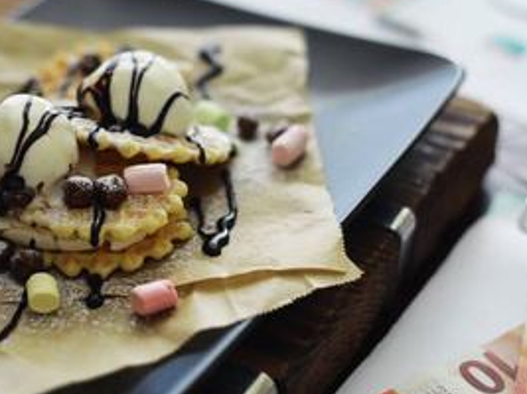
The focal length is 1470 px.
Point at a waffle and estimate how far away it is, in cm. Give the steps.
Position in the image: (117, 219)
Opposite edges: (24, 223), (182, 205)
Size in pixels = sqrt((182 - 24)^2 + (223 - 205)^2) = 159 px
Physical size ≈ 6.9 cm
Depth = focal length * physical size / size in pixels = 1470 * 6.9 / 159 = 63.8 cm
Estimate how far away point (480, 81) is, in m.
0.86
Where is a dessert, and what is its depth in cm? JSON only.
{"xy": [85, 186], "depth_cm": 64.3}
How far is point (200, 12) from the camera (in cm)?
81.7
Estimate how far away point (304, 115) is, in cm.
73.1
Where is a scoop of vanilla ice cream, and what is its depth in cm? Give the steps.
Position in the image: (137, 95)
Opposite edges: (81, 83), (190, 105)
Size in pixels = sqrt((190 - 81)^2 + (105 - 83)^2) = 111 px
Physical size ≈ 5.2 cm
Depth = focal length * physical size / size in pixels = 1470 * 5.2 / 111 = 68.9 cm
